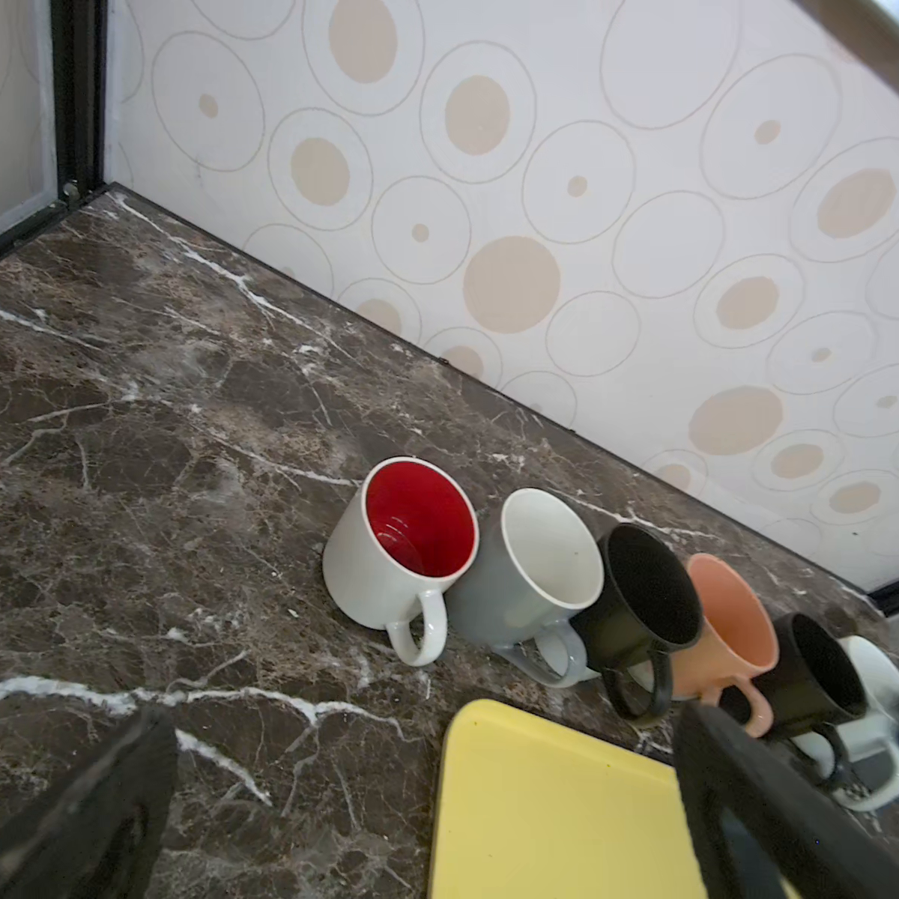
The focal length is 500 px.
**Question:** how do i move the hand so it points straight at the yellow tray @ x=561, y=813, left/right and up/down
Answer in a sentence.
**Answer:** The in-plane displacement between the gripper axis and the yellow tray @ x=561, y=813 amounts to 9.1 centimetres to the right and 26.1 centimetres down.

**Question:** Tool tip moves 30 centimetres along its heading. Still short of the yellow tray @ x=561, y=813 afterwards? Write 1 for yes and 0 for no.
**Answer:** 0

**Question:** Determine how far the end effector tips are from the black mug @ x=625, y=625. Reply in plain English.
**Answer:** Straight-line range from the fingertips to the black mug @ x=625, y=625: 28.3 centimetres.

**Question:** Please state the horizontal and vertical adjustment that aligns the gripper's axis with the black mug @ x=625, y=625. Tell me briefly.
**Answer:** Move 13.6 centimetres to the right and 16.1 centimetres down.

